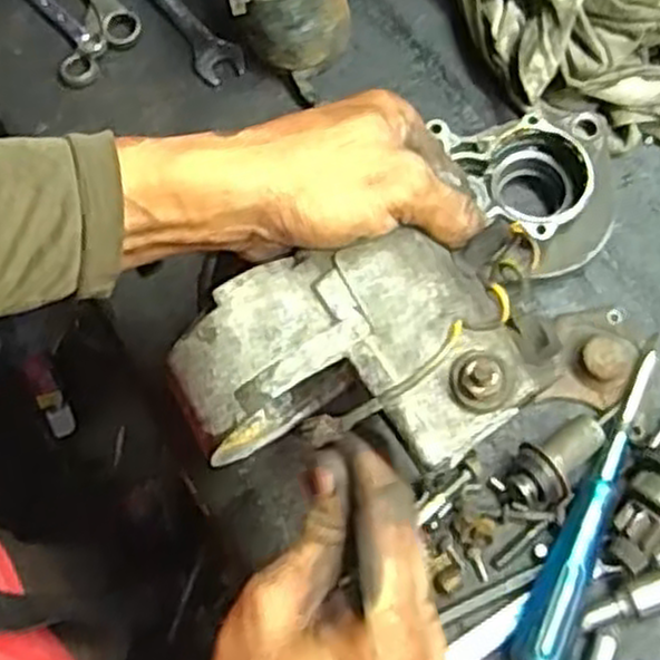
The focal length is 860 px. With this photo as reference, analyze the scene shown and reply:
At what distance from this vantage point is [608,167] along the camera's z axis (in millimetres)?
551

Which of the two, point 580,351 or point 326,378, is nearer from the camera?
point 326,378

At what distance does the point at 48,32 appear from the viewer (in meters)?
0.64

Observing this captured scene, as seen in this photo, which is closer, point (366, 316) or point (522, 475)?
point (366, 316)

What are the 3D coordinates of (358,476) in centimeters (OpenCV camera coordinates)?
(1.1, 5.5, 35.6)

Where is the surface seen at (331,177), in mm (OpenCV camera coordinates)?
(1, -59, 326)

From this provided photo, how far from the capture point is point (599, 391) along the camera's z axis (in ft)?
1.71

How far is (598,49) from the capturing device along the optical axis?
1.650ft

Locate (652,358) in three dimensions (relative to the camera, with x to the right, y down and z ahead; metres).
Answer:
(0.191, 0.014, 0.519)

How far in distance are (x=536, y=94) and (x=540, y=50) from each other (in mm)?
30

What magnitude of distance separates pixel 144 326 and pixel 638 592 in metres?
0.32

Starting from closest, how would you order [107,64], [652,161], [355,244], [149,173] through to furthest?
1. [149,173]
2. [355,244]
3. [652,161]
4. [107,64]

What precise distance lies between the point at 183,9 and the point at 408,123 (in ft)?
1.10

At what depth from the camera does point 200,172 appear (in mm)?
324

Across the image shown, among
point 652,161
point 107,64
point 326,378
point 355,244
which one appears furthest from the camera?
point 107,64

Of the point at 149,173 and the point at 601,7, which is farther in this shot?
the point at 601,7

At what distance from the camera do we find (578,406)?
0.53m

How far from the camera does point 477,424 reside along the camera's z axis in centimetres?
33.8

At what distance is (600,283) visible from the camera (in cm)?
54.7

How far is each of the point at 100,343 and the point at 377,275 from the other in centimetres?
109.5

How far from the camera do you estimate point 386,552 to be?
338 mm

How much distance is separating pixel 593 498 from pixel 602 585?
4.8cm

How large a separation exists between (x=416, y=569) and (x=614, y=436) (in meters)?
0.21
